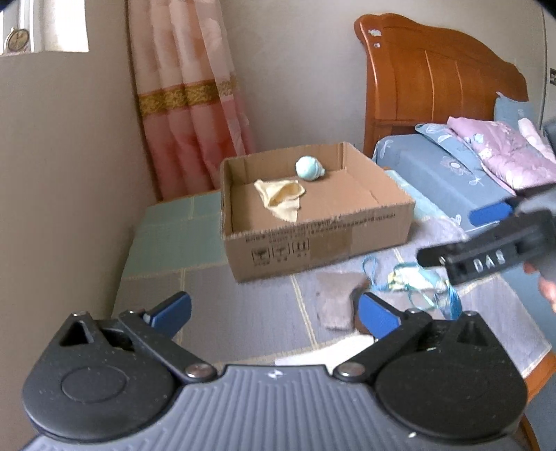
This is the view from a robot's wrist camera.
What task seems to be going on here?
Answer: Sorting items into a box
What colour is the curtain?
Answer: The curtain is pink.
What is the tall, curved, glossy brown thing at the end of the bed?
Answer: It is a wooden headboard.
What is the depth value of the blue pillow at <453, 144>? No need to be exact.
Answer: 87 cm
Checking: how far is the grey cloth at <335, 303> from my camera right now? No need to be exact.
Answer: 27 cm
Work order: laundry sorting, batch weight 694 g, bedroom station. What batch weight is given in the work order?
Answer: The batch weight is 694 g.
